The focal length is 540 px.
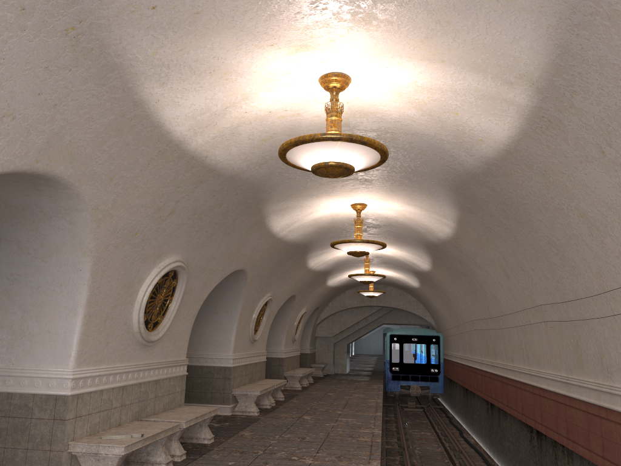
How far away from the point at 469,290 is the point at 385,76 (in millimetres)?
8427

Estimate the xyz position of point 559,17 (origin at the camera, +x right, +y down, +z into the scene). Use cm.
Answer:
(153, -133, 331)

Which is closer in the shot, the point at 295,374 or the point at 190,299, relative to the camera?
the point at 190,299

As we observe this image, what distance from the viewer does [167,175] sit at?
5.72 metres

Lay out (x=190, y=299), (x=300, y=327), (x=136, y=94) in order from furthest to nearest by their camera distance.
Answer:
(x=300, y=327) > (x=190, y=299) > (x=136, y=94)

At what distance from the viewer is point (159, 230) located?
6430 millimetres

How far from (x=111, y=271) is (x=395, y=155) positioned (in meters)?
3.72

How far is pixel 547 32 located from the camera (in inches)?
137

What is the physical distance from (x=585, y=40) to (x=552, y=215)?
8.94 feet

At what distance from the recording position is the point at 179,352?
8.41 m

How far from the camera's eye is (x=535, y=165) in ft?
17.1

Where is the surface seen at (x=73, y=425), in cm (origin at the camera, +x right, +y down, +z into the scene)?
(-245, 198, 555)

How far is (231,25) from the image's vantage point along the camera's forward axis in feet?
13.3

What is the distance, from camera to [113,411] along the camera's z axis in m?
6.37

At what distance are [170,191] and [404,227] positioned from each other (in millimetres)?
6136

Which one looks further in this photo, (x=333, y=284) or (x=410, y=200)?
(x=333, y=284)

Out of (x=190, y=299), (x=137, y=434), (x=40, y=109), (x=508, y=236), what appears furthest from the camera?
(x=190, y=299)

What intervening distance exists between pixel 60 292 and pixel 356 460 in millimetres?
4430

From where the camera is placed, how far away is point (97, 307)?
5863 millimetres

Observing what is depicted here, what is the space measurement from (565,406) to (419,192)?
3.58 m

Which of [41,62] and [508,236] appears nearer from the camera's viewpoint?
[41,62]

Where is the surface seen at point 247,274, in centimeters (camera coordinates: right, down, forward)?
(-126, 82, 1065)

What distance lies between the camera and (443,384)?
20308 mm
